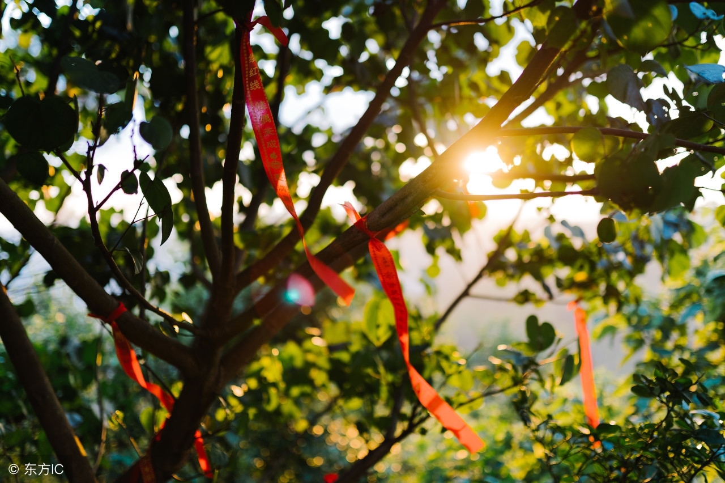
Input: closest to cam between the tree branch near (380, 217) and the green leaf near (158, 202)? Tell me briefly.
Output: Going with the green leaf.
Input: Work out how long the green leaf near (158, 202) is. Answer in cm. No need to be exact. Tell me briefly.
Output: I make the green leaf near (158, 202) about 9 centimeters.
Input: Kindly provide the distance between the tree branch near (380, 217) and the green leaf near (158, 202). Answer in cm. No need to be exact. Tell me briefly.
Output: It comes to 32 centimeters.
